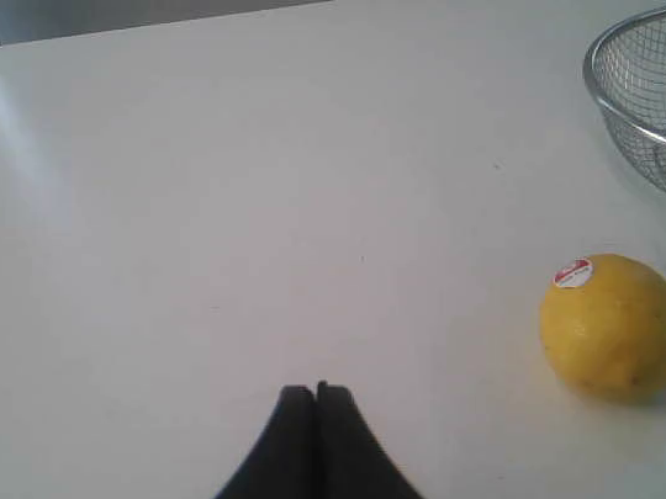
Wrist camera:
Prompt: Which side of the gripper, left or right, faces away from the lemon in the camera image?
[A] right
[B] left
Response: B

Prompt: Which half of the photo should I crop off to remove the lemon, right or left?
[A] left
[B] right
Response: B

